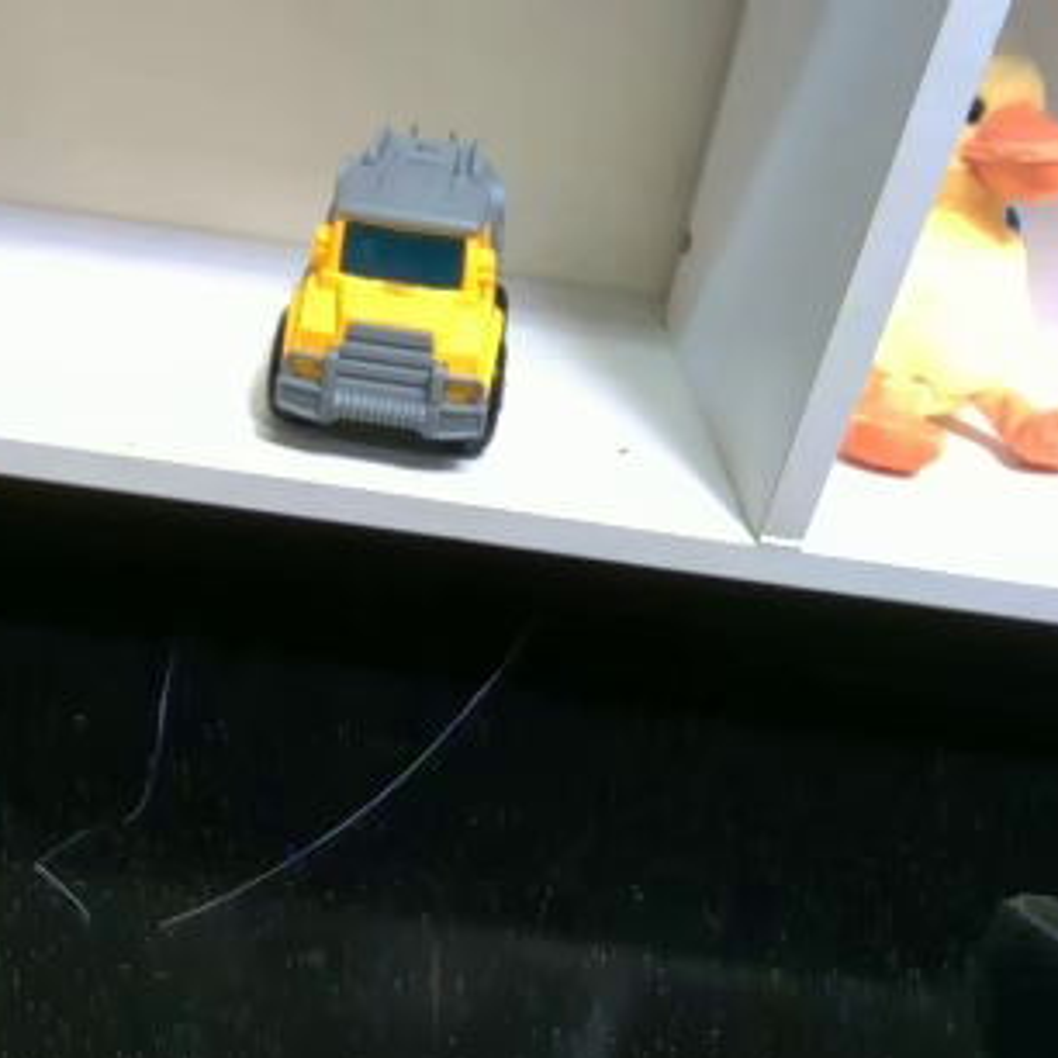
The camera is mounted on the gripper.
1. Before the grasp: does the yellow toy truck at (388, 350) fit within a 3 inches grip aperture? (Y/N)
Y
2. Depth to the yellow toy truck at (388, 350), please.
About 29.6 centimetres from the camera.
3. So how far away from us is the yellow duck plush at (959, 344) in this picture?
Looks like 34.7 centimetres.
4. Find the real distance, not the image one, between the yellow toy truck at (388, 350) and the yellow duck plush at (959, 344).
It comes to 18.7 centimetres.
